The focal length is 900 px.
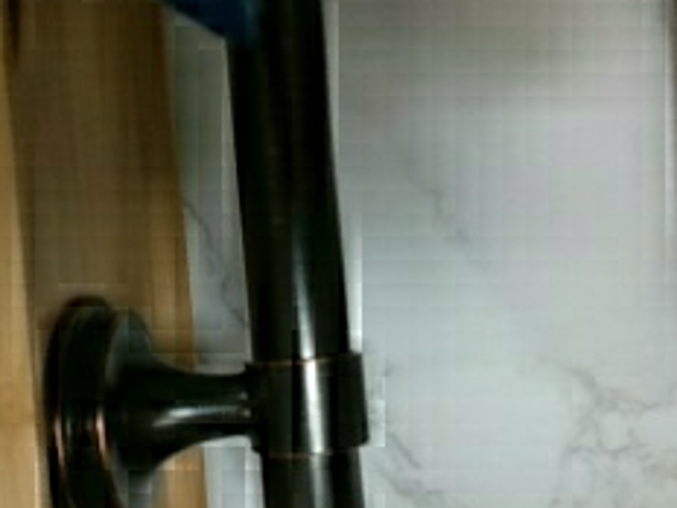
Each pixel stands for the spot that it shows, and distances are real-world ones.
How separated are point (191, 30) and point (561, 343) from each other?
147mm

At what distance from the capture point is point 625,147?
0.270m

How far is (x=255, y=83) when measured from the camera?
0.188 m

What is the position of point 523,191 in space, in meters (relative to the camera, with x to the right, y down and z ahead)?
(0.055, -0.019, 0.272)

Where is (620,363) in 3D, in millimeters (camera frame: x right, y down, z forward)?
(83, 32, 269)

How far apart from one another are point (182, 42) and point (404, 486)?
0.152 m

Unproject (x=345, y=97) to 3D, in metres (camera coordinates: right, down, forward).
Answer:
(0.002, -0.048, 0.277)

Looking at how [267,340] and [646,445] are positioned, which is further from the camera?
[646,445]

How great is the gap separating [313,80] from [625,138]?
120 millimetres

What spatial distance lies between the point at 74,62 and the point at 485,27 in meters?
0.128

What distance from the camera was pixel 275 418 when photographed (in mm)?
182

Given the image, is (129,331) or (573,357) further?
(573,357)

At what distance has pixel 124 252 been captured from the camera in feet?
0.731

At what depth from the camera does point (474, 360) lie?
0.893ft

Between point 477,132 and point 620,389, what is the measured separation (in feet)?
0.285

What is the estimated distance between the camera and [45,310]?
0.173 metres

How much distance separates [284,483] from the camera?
0.183 metres

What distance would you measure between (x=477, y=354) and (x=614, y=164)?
0.069 metres

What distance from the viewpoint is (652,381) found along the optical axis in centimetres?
26.8

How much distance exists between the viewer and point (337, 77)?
277 millimetres

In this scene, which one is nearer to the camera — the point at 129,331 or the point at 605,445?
the point at 129,331
